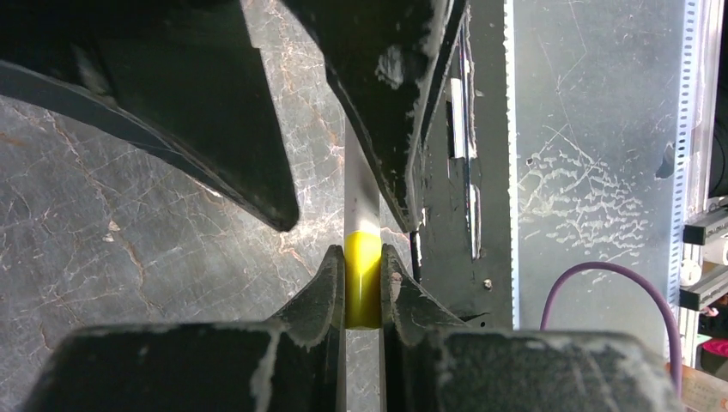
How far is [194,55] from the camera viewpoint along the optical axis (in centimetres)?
9.2

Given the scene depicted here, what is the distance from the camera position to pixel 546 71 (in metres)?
0.378

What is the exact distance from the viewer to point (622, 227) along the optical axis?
48.4 cm

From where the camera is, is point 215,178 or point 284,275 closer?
point 215,178

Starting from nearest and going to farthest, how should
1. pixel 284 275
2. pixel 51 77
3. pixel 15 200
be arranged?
pixel 51 77
pixel 15 200
pixel 284 275

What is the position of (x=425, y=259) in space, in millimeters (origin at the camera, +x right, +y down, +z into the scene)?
(50, 47, 332)

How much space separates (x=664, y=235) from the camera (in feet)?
1.791

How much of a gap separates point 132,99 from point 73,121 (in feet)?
0.561

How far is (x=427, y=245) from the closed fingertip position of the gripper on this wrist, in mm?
190

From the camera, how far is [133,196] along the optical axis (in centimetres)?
21.9

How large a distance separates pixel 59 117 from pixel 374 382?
0.292 meters

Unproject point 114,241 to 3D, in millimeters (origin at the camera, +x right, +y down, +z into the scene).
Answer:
(-151, 20, 217)

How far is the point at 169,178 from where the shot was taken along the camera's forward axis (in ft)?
0.745

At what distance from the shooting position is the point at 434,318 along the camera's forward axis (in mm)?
79

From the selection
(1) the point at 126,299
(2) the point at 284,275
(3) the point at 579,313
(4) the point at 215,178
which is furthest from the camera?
(3) the point at 579,313

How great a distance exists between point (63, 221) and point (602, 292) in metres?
0.558

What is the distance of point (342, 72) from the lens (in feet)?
0.212

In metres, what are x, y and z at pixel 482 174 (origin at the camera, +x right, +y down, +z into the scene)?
(0.106, -0.031, 0.351)

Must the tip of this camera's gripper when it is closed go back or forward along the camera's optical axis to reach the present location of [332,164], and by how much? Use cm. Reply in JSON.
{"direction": "forward", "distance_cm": 13.0}

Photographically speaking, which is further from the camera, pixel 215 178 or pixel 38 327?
pixel 38 327

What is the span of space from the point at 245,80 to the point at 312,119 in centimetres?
15.8

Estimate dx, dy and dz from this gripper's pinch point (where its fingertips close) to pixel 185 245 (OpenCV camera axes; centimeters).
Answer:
(-11.6, 0.6, 8.7)

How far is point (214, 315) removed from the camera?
9.83 inches

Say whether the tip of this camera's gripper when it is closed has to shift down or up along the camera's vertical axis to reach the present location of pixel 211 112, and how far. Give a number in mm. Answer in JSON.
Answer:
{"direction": "up", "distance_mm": 44}

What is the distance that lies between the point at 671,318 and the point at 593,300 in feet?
0.619

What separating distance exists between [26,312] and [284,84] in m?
0.199

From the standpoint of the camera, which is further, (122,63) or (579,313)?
(579,313)
